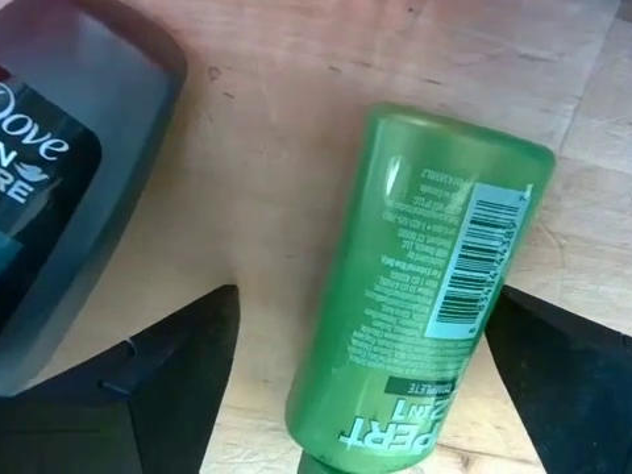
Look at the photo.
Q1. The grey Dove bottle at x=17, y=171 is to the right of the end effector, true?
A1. no

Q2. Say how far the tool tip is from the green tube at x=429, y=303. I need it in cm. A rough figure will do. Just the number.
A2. 3

